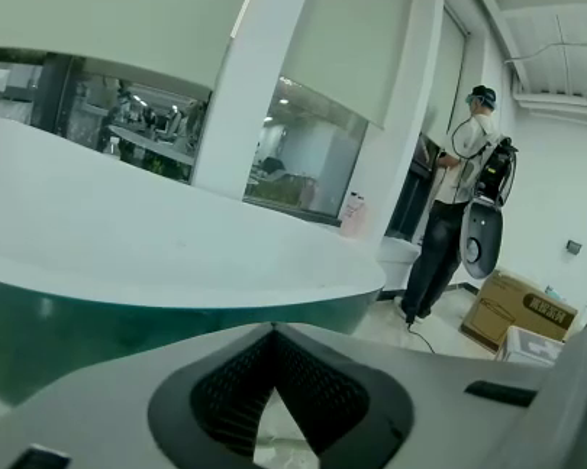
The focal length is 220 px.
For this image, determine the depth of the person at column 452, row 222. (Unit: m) 1.188
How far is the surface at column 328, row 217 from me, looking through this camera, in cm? 147.3
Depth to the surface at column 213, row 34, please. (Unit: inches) 25.2
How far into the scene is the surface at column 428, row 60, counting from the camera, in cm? 96.0
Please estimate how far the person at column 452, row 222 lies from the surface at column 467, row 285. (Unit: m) 1.986
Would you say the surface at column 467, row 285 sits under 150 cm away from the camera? no
